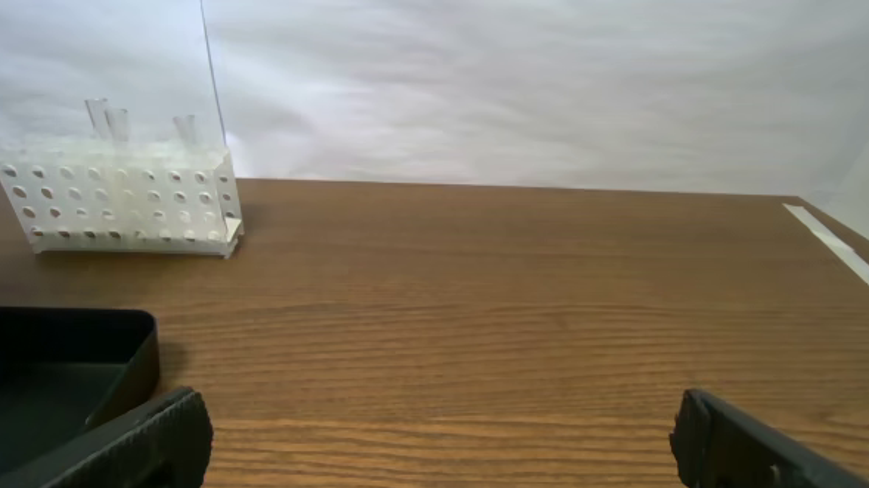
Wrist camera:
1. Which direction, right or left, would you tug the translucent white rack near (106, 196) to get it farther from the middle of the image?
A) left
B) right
A
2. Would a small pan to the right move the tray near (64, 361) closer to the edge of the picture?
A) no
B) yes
B
